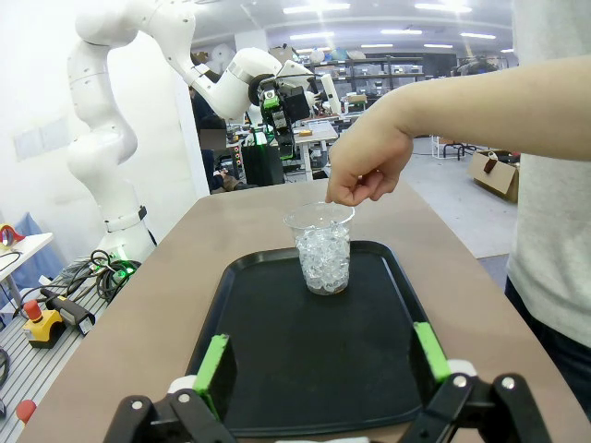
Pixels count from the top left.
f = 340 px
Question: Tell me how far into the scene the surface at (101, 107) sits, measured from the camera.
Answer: 70.3 cm

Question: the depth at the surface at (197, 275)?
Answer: 53.4 cm

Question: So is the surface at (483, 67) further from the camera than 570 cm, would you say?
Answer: no

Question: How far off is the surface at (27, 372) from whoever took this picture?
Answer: 49.7 cm

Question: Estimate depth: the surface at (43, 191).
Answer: 198.5 cm

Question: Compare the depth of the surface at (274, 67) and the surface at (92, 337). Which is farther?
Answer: the surface at (274, 67)

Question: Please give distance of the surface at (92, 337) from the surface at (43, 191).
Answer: 222.6 cm

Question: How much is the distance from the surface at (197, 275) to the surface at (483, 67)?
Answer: 435.5 cm

